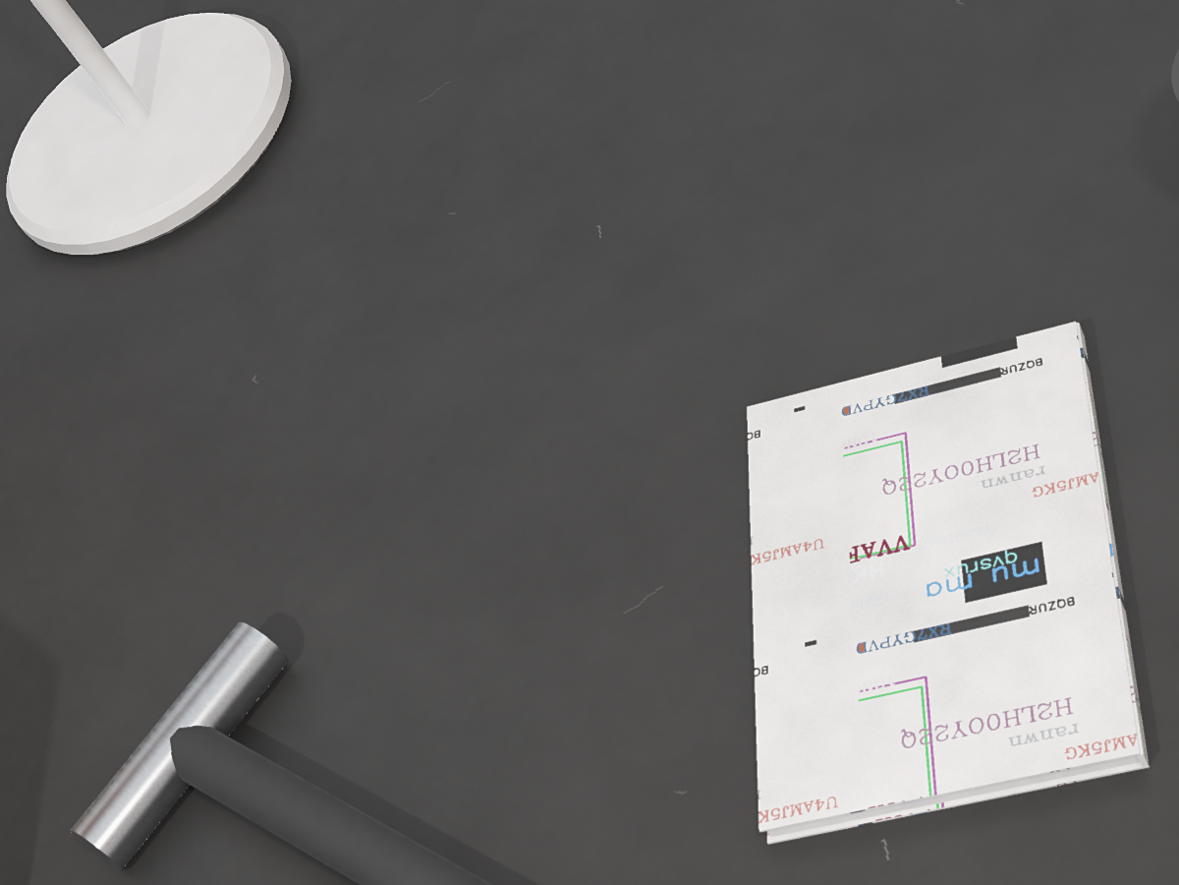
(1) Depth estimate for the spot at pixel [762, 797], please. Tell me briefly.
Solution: 90.9 centimetres, roughly.
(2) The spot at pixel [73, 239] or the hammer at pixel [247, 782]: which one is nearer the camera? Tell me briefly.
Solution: The hammer at pixel [247, 782] is closest.
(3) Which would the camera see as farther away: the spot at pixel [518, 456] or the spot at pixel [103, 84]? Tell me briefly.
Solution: It would be the spot at pixel [103, 84].
